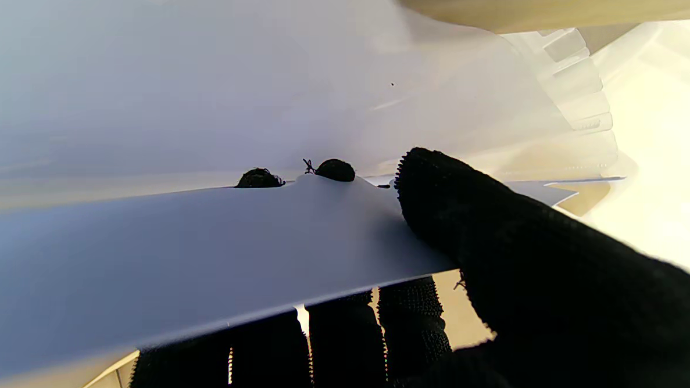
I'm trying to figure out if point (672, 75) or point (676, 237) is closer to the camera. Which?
point (676, 237)
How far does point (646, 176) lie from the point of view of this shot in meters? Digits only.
0.417
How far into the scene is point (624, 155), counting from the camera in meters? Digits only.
0.435
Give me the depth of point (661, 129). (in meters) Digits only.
0.436
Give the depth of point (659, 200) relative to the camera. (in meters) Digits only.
0.402
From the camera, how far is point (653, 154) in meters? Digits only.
0.426
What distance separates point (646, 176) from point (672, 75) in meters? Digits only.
0.183
